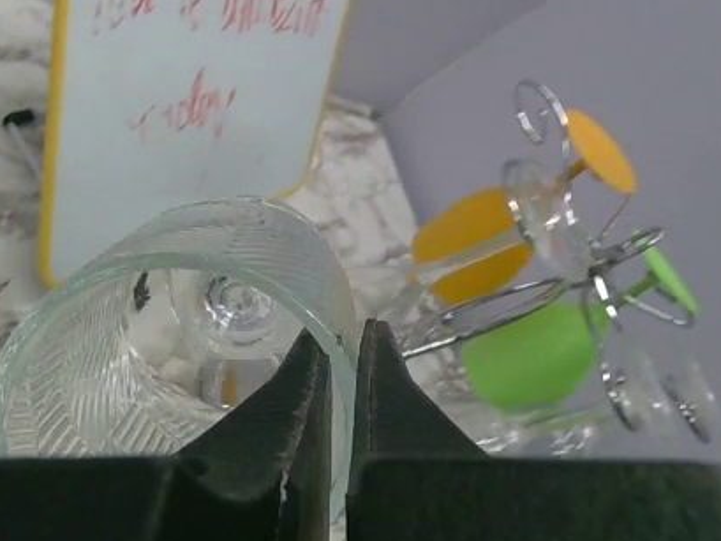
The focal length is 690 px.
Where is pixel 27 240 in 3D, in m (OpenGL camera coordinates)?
(-0.246, 0.022, -0.516)

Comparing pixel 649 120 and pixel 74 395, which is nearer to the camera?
pixel 74 395

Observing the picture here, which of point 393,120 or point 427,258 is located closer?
point 427,258

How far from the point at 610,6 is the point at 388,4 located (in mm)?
290

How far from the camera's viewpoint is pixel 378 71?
97.2cm

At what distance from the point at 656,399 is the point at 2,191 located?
46.9cm

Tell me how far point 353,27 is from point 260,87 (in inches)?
11.91

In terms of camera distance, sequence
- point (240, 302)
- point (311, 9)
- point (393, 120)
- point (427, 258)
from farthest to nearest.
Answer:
point (393, 120) > point (311, 9) > point (427, 258) > point (240, 302)

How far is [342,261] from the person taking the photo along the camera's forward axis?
811 millimetres

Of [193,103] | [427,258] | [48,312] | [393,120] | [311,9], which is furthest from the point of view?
[393,120]

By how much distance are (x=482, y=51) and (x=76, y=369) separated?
911 millimetres

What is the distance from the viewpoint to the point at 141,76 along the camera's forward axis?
1.540 feet

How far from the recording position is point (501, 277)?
0.549 m

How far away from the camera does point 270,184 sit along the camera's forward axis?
0.697 m

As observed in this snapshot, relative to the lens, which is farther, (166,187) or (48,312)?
(166,187)

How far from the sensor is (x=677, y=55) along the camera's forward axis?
81.6cm

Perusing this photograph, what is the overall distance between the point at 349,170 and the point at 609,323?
1.760 feet

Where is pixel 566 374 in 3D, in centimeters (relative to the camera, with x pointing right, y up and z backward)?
(17.2, -8.6, -57.2)

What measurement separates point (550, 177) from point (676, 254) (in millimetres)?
514

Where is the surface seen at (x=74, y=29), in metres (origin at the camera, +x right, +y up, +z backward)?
(-0.167, 0.141, -0.403)

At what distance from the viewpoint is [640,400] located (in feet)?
1.217

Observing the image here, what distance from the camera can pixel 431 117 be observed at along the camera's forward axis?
3.381ft

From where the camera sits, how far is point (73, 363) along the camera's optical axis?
16.7cm
